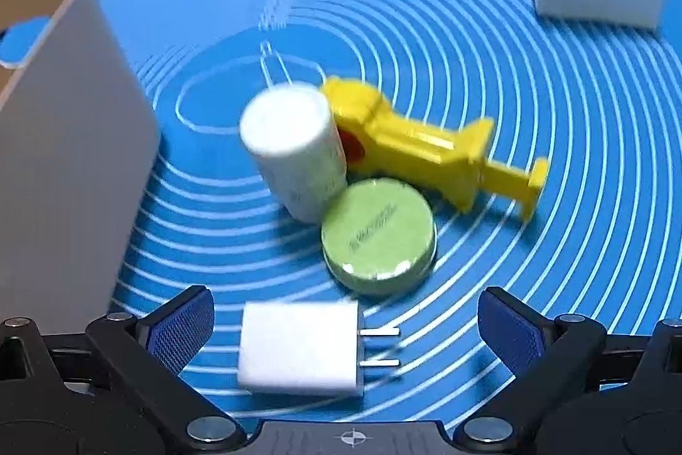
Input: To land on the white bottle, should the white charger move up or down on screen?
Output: up
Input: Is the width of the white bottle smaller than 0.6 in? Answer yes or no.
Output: no
